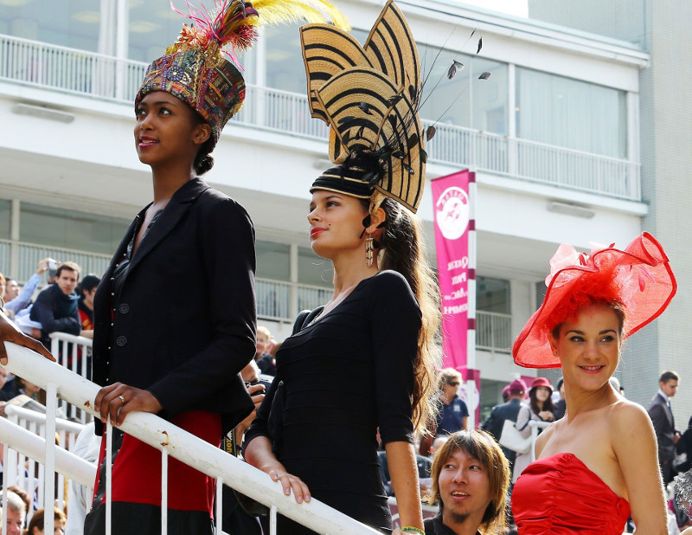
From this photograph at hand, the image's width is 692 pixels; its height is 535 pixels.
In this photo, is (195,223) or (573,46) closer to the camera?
(195,223)

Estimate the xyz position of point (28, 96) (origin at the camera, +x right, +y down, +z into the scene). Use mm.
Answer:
(-4103, -2205, 24501)

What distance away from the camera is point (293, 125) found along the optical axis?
28280 mm

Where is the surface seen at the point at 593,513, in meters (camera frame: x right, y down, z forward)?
(0.72, 0.71, 5.49)

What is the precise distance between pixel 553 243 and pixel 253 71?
6399 millimetres

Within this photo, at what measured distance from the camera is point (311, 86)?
20.0 ft

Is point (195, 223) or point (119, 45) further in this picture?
point (119, 45)

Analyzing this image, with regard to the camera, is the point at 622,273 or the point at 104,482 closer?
the point at 104,482

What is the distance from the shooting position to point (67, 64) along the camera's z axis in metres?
25.7

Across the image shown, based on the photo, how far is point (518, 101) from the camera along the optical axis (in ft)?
105

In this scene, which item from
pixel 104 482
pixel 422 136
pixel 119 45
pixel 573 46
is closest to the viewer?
pixel 104 482

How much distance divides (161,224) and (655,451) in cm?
157

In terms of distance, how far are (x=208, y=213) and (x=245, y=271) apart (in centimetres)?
20

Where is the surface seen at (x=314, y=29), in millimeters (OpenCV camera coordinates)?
(-102, -769, 6125)

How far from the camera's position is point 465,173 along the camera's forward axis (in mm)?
19393

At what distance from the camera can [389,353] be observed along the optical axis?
17.0 feet

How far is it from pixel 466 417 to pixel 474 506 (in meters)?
8.56

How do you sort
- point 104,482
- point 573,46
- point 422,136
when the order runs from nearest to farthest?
point 104,482
point 422,136
point 573,46

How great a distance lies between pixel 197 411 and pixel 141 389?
207 mm

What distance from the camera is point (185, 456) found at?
15.9ft

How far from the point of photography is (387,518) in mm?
5223

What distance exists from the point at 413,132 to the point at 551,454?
109cm

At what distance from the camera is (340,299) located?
219 inches
